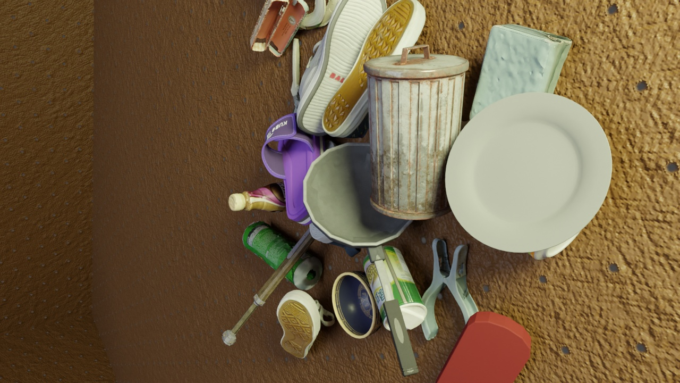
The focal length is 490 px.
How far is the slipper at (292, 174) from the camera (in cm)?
86.6
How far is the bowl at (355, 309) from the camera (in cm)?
84.3
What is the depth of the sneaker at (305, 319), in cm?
98.2
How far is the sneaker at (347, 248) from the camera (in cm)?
85.9
